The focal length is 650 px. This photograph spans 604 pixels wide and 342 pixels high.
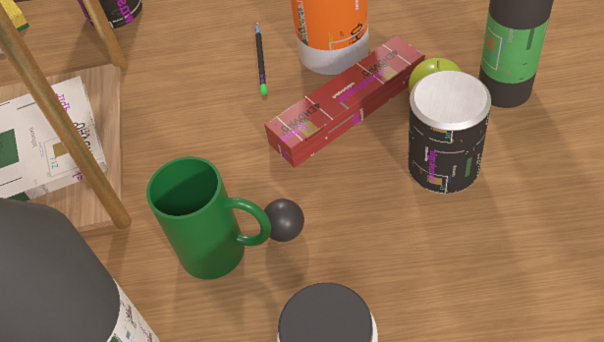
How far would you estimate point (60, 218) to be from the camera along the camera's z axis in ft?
1.33

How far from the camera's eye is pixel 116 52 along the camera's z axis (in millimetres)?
805

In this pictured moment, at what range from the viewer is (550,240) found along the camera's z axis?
2.041ft

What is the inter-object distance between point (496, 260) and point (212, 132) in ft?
1.13

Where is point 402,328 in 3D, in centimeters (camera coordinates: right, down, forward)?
(9.0, 14.2, 58.7)

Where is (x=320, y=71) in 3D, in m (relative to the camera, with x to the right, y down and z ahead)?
(0.023, -0.121, 0.785)

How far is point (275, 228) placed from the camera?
2.051ft

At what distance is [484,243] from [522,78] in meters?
0.19

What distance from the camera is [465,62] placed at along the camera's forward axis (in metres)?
0.77

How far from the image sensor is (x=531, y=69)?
2.237 feet

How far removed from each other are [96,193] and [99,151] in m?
0.10

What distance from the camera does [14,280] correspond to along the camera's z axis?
0.36 meters

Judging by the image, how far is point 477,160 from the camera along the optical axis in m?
0.64

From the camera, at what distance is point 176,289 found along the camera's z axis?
0.64 m

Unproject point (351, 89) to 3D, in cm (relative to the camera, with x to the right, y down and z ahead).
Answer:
(5.4, -9.0, 71.9)
